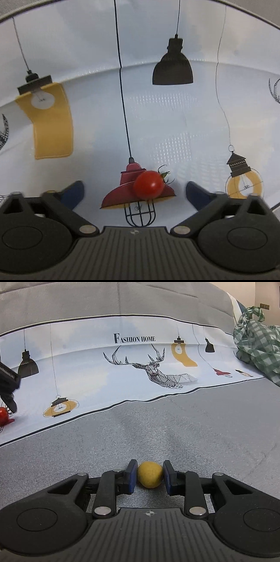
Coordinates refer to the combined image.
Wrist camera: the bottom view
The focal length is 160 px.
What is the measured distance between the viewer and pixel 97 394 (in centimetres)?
29.1

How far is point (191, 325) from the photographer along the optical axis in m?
0.496

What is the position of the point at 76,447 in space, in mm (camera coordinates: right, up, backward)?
(-75, -29, -177)

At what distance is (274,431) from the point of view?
20.8 centimetres

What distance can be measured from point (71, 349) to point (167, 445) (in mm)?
336

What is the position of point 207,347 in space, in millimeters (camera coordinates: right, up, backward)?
(257, 294, -545)

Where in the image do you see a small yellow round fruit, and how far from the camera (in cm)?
[149,474], 12.1 cm

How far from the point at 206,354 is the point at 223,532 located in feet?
2.057

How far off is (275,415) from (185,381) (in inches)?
9.11

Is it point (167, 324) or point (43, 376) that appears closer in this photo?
point (43, 376)

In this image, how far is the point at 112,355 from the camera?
402 mm

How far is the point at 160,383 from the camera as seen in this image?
1.142ft

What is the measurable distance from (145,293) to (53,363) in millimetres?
342

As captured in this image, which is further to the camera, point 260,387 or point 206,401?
point 260,387

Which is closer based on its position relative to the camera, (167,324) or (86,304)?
(86,304)

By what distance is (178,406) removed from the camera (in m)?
0.264

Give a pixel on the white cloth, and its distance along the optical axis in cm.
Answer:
[87,372], 36.1 cm

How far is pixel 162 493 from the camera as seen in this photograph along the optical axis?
0.404ft

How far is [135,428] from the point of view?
208 millimetres
